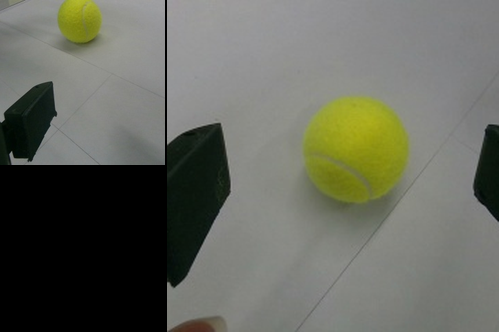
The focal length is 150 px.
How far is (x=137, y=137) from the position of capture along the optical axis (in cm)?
13.1

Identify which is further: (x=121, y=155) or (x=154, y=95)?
(x=154, y=95)

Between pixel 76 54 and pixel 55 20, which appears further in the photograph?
pixel 55 20

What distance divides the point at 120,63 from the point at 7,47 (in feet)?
0.657

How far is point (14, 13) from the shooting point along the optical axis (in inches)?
15.03

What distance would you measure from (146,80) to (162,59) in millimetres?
48

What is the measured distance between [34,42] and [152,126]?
23.3 cm

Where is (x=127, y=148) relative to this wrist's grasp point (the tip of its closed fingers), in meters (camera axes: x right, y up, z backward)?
(0.018, -0.051, -0.016)

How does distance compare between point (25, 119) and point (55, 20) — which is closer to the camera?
point (25, 119)

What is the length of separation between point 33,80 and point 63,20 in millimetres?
92

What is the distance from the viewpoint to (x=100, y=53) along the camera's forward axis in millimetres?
223

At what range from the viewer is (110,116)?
0.150m

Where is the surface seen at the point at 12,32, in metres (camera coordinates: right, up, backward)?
(-0.138, 0.099, -0.313)

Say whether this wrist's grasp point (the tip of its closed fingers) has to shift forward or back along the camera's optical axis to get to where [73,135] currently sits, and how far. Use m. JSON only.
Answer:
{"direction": "forward", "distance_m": 0.034}

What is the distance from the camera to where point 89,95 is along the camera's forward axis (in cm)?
17.4

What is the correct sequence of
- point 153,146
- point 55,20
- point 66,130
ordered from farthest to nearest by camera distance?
point 55,20 → point 66,130 → point 153,146

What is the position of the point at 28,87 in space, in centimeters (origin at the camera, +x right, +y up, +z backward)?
(-6.8, -0.7, -19.9)

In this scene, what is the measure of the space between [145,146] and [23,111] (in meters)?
0.107

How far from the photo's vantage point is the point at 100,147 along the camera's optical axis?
13.2 cm

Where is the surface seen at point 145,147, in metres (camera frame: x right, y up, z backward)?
(0.055, -0.057, -0.124)

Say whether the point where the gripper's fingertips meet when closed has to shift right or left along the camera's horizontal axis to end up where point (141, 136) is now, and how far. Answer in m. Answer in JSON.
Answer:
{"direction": "right", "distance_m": 0.032}

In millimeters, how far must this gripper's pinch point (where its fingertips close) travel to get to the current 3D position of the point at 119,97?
58

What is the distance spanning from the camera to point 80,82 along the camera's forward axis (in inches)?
7.48

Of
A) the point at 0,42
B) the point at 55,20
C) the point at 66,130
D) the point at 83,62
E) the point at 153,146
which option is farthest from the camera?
the point at 55,20

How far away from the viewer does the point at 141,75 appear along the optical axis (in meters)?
0.180

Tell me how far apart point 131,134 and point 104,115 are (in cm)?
3.3

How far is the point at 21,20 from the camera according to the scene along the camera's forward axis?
1.135 feet
